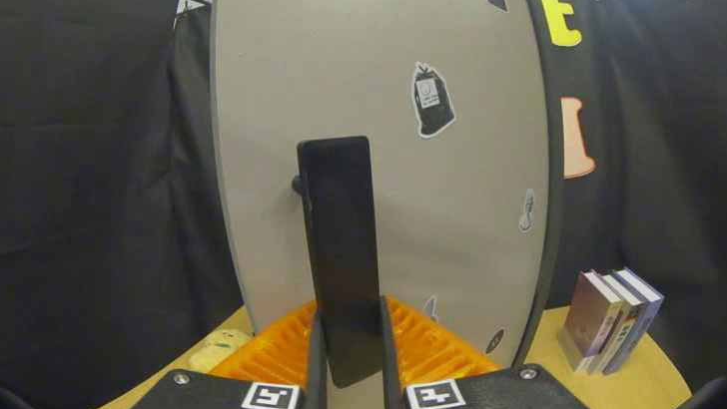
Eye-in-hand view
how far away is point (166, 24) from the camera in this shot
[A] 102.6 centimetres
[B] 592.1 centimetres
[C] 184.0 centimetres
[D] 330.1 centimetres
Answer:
[A] 102.6 centimetres
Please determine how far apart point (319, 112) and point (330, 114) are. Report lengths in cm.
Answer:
0.7 centimetres
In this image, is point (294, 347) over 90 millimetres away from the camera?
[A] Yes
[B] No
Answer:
[A] Yes
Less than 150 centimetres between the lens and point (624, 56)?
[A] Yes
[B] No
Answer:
[A] Yes
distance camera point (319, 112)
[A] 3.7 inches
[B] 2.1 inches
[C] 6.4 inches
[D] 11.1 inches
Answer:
[C] 6.4 inches
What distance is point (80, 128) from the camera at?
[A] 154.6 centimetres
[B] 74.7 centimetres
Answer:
[B] 74.7 centimetres
